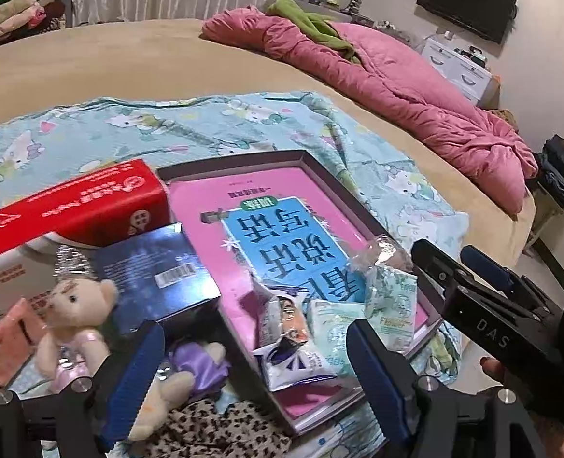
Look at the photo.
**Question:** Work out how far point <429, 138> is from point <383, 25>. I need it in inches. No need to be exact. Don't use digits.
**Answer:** eighty-five inches

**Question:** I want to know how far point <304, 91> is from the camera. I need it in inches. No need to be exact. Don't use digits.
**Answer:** twenty-seven inches

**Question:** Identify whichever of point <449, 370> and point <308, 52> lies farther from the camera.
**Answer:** point <308, 52>

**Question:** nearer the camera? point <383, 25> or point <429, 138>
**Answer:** point <429, 138>

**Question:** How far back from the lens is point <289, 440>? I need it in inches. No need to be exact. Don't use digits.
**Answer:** seven inches

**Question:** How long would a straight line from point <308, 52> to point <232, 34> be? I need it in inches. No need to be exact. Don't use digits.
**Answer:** twelve inches

